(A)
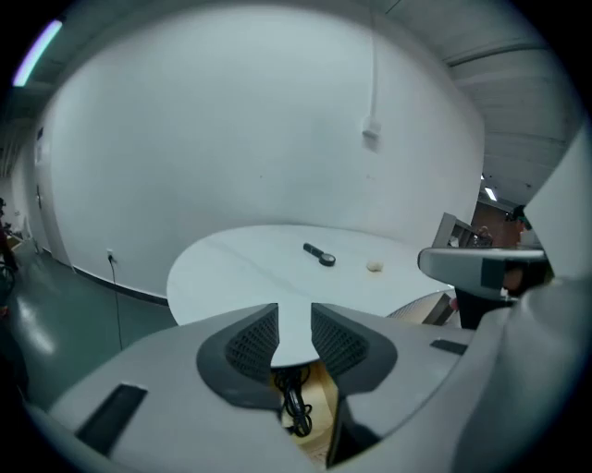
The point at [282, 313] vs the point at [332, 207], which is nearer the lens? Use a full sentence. Between the point at [282, 313] and the point at [332, 207], the lens is nearest to the point at [282, 313].
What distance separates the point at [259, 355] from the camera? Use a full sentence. The point at [259, 355] sits 3.1 inches from the camera.
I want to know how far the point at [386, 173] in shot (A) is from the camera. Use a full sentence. From where the picture was taken, the point at [386, 173] in shot (A) is about 27.7 inches away.
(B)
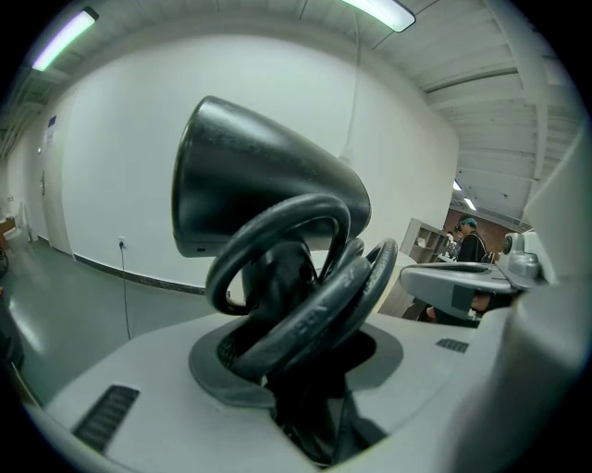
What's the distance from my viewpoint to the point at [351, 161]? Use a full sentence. The point at [351, 161] is at a depth of 37.3 inches.
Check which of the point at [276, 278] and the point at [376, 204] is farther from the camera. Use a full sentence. Of the point at [276, 278] and the point at [376, 204], the one with the larger depth is the point at [376, 204].
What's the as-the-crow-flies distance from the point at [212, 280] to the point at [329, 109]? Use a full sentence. Taking depth into account, the point at [212, 280] and the point at [329, 109] are 47.9 inches apart.
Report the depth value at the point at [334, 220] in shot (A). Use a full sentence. The photo places the point at [334, 220] in shot (A) at a depth of 30.2 inches.
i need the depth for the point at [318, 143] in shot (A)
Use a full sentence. The distance between the lens and the point at [318, 143] in shot (A) is 23.6 inches.
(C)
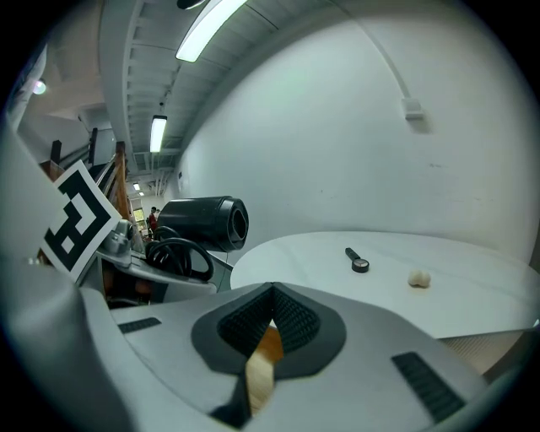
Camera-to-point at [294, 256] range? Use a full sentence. Along the camera's viewing axis, the point at [294, 256] is 17.9 inches out.
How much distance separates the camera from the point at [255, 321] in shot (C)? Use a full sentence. The point at [255, 321] in shot (C) sits 3.0 inches from the camera.
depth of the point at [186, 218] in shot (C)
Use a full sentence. Seen from the camera, the point at [186, 218] in shot (C) lies at a depth of 5.3 inches.
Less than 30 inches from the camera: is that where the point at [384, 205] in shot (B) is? No.
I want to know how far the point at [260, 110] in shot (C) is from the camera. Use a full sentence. From where the picture was taken, the point at [260, 110] in shot (C) is about 33.0 inches away.
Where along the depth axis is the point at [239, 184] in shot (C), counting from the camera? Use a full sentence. In camera coordinates, the point at [239, 184] in shot (C) has a depth of 46.5 inches.
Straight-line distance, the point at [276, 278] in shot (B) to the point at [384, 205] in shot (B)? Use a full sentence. The real-world distance between the point at [276, 278] in shot (B) and the point at [384, 205] in shot (B) is approximately 54.6 inches.
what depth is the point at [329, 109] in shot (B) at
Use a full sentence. The distance from the camera to the point at [329, 109] in shot (B) comes out to 30.8 inches.
